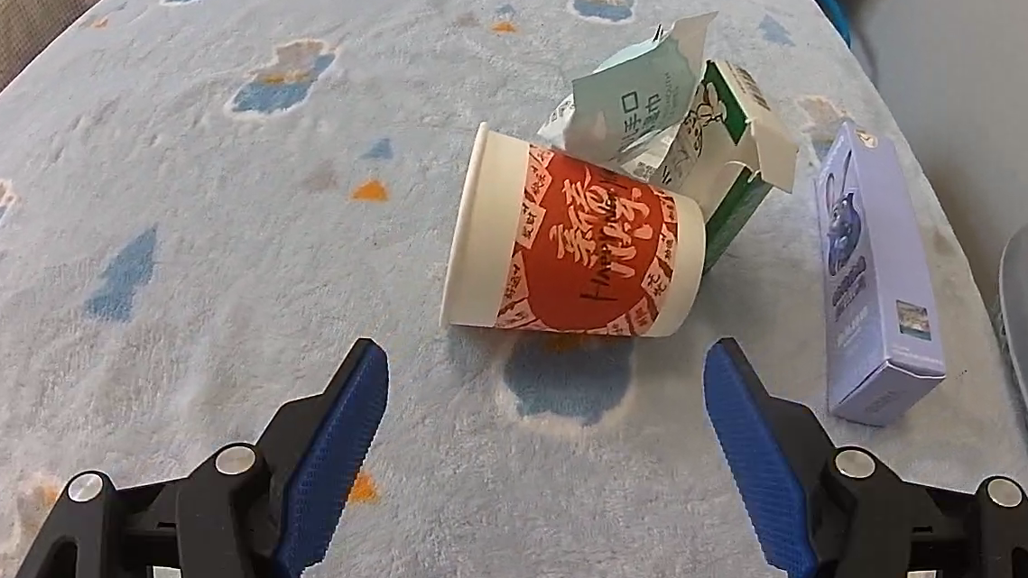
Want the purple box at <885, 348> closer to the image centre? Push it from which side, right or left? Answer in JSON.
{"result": "right"}
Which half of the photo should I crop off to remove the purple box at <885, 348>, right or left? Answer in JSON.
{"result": "right"}
